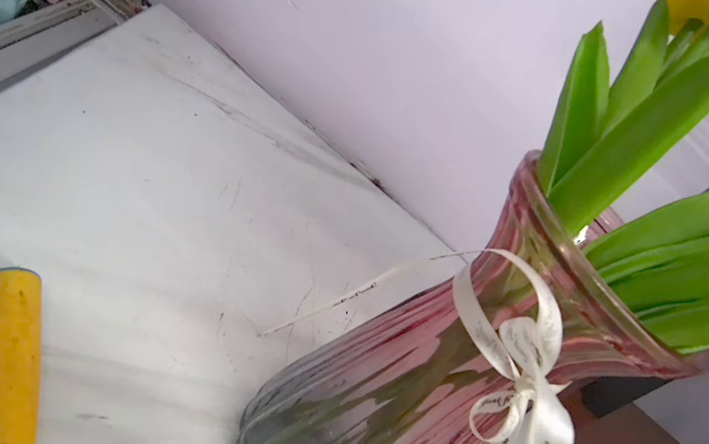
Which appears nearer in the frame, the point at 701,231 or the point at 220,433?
the point at 701,231

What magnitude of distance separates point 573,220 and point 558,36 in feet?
1.300

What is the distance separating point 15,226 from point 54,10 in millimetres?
270

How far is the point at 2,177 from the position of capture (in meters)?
0.321

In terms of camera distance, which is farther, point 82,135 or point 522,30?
point 522,30

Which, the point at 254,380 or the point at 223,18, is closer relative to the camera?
the point at 254,380

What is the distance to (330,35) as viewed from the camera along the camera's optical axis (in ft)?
1.965

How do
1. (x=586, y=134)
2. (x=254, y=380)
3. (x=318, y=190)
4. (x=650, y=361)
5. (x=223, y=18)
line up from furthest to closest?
(x=223, y=18)
(x=318, y=190)
(x=254, y=380)
(x=586, y=134)
(x=650, y=361)

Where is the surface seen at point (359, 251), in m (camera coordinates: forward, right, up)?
(0.548, 0.002, -0.029)

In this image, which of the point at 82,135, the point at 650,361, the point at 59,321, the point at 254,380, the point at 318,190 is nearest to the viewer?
the point at 650,361

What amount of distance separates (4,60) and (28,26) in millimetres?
69

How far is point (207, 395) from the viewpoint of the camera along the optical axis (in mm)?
322

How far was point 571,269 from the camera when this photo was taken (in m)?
0.196

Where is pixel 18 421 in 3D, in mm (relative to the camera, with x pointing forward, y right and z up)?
(222, -149, -83)

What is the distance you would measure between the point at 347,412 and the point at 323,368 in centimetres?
3.0

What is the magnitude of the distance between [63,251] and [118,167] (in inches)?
3.67

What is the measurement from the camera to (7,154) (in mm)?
334

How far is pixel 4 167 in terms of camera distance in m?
0.326

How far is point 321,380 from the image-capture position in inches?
11.09

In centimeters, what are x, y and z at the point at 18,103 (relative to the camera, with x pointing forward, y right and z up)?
(36.9, -23.5, 7.7)

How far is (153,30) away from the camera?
1.793 feet

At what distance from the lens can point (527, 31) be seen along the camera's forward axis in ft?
1.877

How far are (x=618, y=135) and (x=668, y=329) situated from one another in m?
0.066
